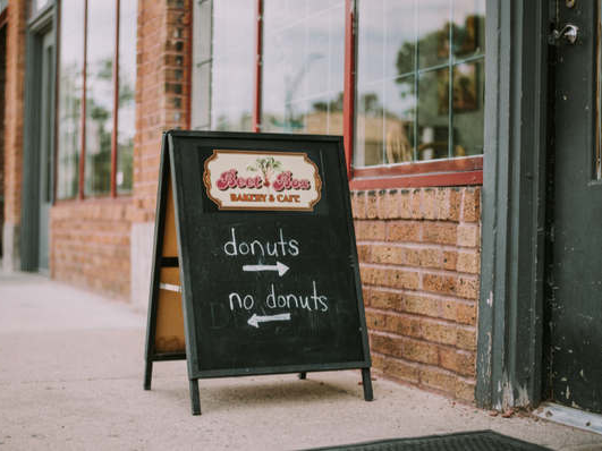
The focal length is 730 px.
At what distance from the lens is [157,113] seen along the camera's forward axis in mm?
6298

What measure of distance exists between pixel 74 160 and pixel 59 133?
91 centimetres

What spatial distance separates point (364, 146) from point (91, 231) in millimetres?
4659

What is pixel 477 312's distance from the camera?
3.26 metres

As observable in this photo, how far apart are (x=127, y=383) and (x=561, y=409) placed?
2079 millimetres

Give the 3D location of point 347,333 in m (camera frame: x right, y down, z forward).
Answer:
(0.21, 0.49, 3.35)

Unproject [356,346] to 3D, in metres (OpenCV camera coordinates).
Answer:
(0.25, 0.55, 3.35)

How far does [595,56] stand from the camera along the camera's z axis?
9.97ft

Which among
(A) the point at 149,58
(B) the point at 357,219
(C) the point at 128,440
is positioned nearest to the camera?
(C) the point at 128,440

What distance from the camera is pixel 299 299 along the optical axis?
3.31 m

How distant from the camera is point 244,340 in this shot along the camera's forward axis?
3188 millimetres

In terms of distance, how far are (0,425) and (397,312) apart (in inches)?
76.4

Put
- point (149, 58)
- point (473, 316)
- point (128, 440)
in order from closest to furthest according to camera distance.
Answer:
point (128, 440), point (473, 316), point (149, 58)

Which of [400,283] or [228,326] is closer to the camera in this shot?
[228,326]

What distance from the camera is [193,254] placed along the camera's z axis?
3.19m

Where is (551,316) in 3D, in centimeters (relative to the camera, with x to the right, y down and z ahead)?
(108, 39, 316)

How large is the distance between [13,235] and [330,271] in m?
8.70

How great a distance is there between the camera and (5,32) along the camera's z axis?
14.0m

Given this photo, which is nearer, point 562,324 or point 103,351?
point 562,324

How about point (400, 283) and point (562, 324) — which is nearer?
point (562, 324)

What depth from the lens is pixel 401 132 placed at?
408 centimetres

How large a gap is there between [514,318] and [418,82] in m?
1.45

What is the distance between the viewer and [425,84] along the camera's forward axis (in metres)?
3.91
